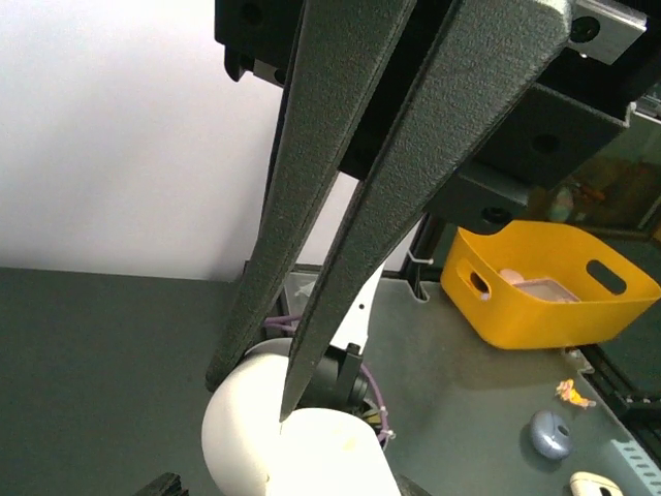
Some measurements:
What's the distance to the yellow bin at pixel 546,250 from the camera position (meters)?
Around 0.852 m

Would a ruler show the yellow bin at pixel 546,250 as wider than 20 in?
Nope

